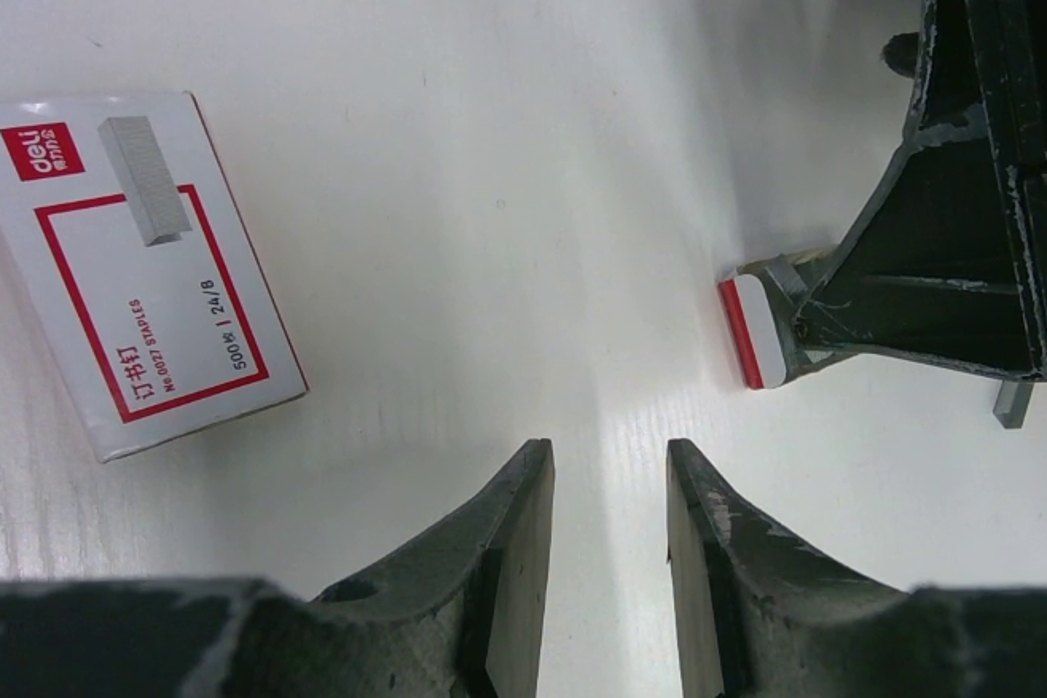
(1) What would the white-and-red staple box measure tip to tip? In millimeters, please.
Solution: About 68 millimetres
(2) How far away from the viewer does the white-and-red staple box sit? In millimeters, please.
Solution: About 132 millimetres
